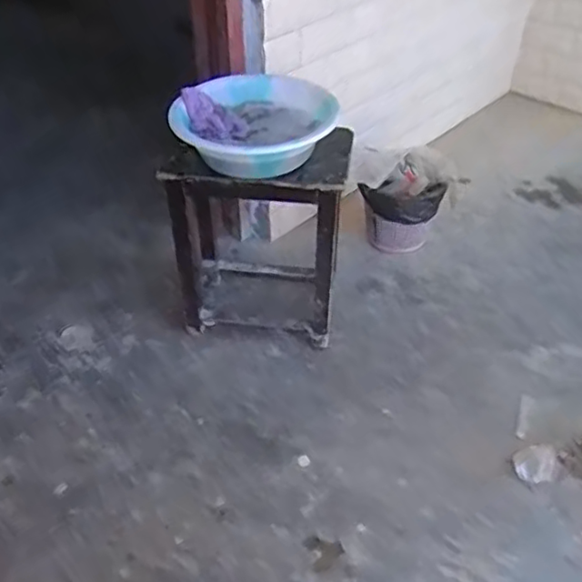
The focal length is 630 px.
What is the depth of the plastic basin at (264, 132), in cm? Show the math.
Edge pixels: (167, 121), (337, 121)
True size ≈ 36.3 cm
Size in pixels = 337 − 167 = 170 px
Distance from the camera = focal length × true size / size in pixels = 630 × 36.3 / 170 = 134.5 cm
